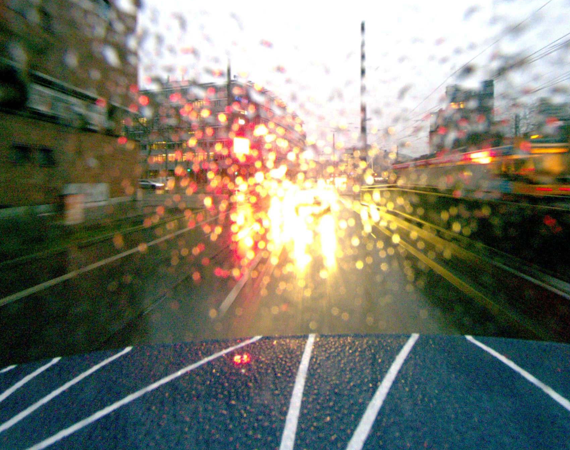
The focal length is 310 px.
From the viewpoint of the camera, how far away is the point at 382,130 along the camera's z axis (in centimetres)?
2537

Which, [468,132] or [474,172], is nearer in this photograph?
[474,172]

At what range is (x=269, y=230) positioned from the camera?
10402mm

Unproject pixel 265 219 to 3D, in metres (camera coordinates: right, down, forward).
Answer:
(-0.75, -0.28, 13.19)

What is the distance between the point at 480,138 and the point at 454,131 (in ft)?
20.2

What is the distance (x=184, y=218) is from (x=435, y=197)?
1177 cm

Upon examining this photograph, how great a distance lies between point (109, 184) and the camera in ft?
66.6

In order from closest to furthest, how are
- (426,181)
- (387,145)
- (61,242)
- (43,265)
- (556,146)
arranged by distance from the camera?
1. (426,181)
2. (43,265)
3. (61,242)
4. (556,146)
5. (387,145)

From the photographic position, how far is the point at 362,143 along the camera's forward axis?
51.0 ft

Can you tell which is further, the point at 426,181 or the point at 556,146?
the point at 556,146

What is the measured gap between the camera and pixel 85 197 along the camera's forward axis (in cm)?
1767

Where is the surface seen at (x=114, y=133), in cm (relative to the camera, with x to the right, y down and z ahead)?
(-1131, -624, 2107)

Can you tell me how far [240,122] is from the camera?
71.1 meters

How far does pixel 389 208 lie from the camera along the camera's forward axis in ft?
32.7

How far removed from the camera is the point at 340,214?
45.0ft

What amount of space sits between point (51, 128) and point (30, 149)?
5.38ft

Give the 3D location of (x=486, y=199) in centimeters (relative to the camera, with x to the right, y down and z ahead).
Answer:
(1101, -133, 1554)

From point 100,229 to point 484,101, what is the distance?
7639cm

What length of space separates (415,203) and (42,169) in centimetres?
1679

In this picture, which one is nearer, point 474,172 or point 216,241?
point 216,241

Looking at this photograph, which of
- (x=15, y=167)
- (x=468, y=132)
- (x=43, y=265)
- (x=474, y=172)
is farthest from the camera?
(x=468, y=132)

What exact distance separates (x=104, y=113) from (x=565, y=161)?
2558 centimetres

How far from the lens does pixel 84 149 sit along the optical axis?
17.9m
